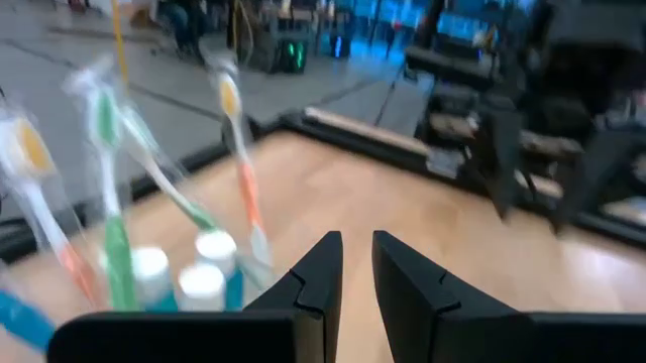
Operator: need to line up on the toothbrush at <25, 159>, how much each way
A. 0.150 m to the right, 0.015 m up
B. 0.150 m to the left, 0.015 m up
Robot: B
Operator: How far to go forward till I'm level with the toothbrush at <25, 159>?
A. 0.079 m
B. 0.130 m
C. 0.048 m
D. 0.213 m
Robot: C
